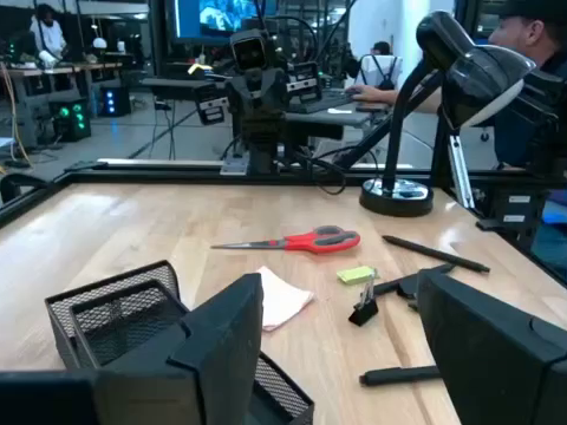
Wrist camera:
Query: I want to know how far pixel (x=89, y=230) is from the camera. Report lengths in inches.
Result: Close to 21.6 in.
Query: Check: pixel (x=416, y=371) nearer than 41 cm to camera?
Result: yes
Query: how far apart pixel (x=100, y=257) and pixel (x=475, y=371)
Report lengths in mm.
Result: Close to 482 mm.
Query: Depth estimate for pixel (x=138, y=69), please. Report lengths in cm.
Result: 498.6 cm or so.
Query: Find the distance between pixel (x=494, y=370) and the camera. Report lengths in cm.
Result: Roughly 6.8 cm from the viewpoint.
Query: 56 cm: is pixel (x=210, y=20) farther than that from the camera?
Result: yes
